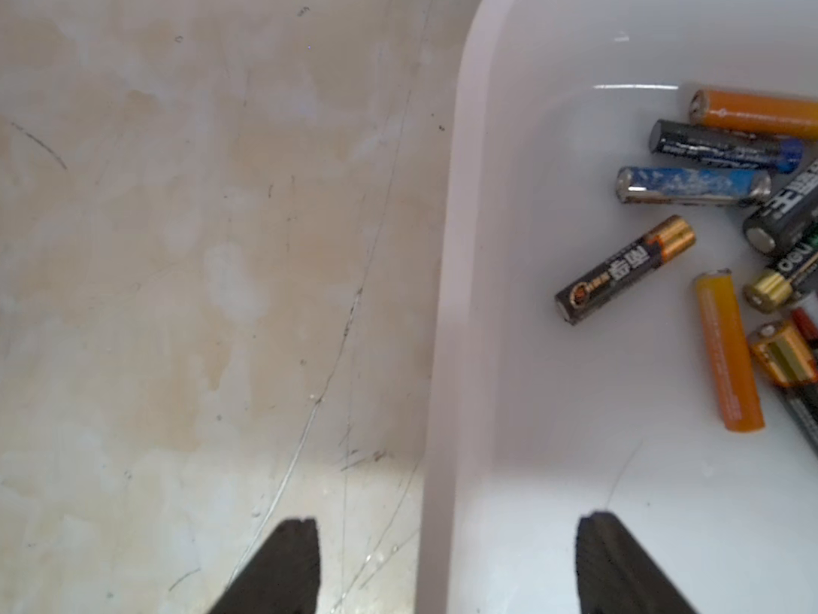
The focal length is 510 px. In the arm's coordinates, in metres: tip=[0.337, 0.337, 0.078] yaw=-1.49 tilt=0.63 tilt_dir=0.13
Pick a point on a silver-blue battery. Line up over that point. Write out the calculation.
Silver-blue battery: pixel (644, 183)
Spot straight below the gripper: (445, 557)
Offset right in the image ~ 0.058 m
Offset up in the image ~ 0.084 m
Image right, in the arm's axes = (cos(yaw), sin(yaw)) = (cos(-1.49), sin(-1.49)) = (0.081, -0.997)
Image up, in the arm's axes = (-sin(yaw), cos(yaw)) = (0.997, 0.081)
Move = offset right * image right + offset up * image up = 0.058 * (0.081, -0.997) + 0.084 * (0.997, 0.081) = (0.088, -0.051) m
Goal = tip + move = (0.337, 0.337) + (0.088, -0.051) = (0.425, 0.286) m
Length of the move = sqrt(0.088**2 + (-0.051)**2) = 0.102 m
Lined up to begin with (within 0.02 m)? 0.102 >= 0.02, so no
